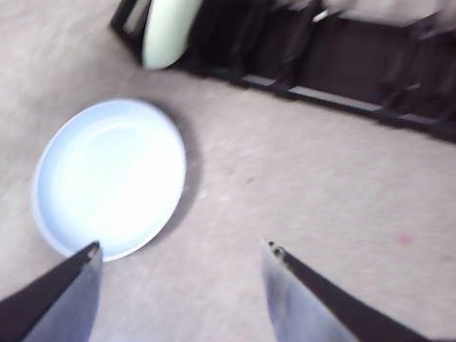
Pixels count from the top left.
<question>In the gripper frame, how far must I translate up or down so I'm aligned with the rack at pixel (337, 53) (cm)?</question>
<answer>1.5 cm up.</answer>
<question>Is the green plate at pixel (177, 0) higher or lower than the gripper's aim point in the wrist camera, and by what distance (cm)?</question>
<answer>7.1 cm up.</answer>
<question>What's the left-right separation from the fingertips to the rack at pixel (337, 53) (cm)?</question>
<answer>16.4 cm right.</answer>
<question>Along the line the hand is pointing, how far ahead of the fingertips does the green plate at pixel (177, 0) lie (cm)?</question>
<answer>31.4 cm.</answer>
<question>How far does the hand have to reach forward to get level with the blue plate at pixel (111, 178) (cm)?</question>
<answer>38.2 cm.</answer>
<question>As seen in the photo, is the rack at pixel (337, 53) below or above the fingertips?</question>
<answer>Above.</answer>
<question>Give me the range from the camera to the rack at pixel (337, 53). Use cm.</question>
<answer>48.5 cm.</answer>
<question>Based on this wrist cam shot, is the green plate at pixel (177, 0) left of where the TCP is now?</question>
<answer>Yes.</answer>
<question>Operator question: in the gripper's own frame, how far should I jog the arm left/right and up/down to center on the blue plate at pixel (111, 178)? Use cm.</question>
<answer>9.5 cm left / 13.4 cm down.</answer>
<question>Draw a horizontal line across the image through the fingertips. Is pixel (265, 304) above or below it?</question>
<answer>Below.</answer>
